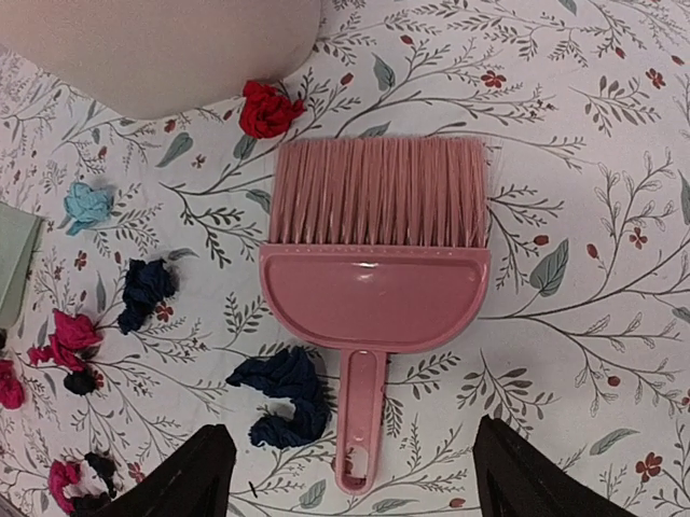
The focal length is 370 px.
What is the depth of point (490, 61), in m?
0.20
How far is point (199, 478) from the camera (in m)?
0.07
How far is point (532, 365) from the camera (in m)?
0.16
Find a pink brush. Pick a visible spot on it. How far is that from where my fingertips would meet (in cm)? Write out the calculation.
Where the fingertips would meet: at (351, 444), depth: about 9.3 cm
Pink brush: at (374, 255), depth: about 18.2 cm
Ahead = object depth - fingertip depth = 18.2 - 9.3 = 8.9 cm
Right of the fingertips: about 1.3 cm
Down from the fingertips: about -5.3 cm
Distance = sqrt(ahead^2 + right^2 + down^2) = sqrt(8.9^2 + 1.3^2 + (-5.3)^2) = 10.4 cm
